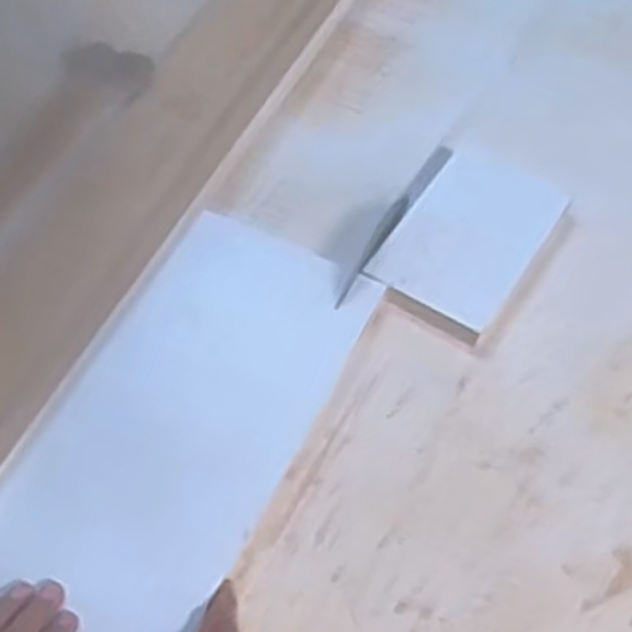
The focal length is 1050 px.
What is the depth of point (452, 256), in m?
0.807
